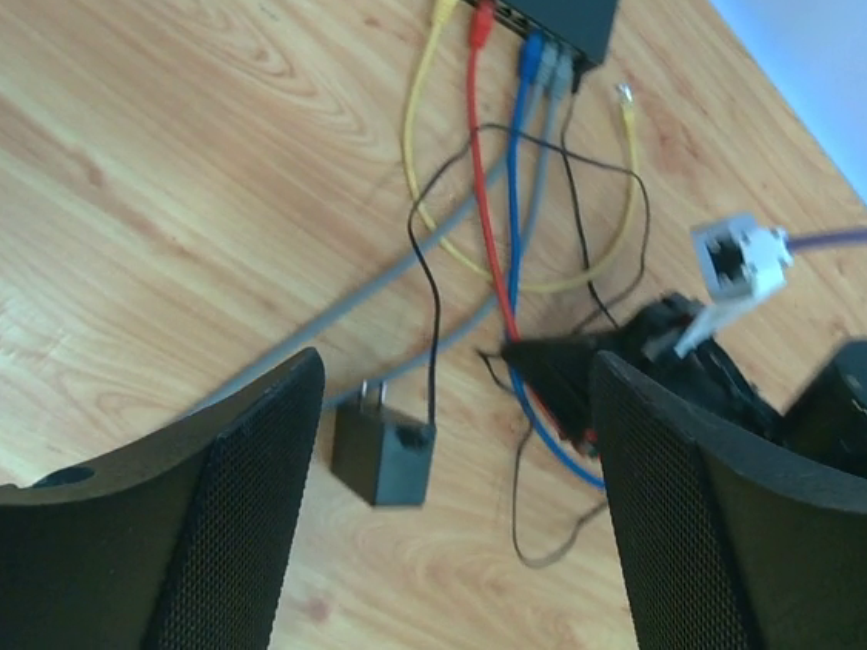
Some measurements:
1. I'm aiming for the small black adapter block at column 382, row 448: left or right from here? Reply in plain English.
Compared with the jaws, the small black adapter block at column 382, row 448 is off to the left.
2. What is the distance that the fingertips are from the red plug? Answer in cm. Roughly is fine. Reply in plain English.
From the end effector fingertips to the red plug it is 33 cm.
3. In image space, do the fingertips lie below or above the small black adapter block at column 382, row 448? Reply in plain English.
In the 2D image, the fingertips are above the small black adapter block at column 382, row 448.
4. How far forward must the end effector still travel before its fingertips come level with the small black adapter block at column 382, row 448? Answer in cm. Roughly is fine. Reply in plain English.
Along the gripper's pointing direction, the small black adapter block at column 382, row 448 lies ahead of the fingertips by 5 cm.
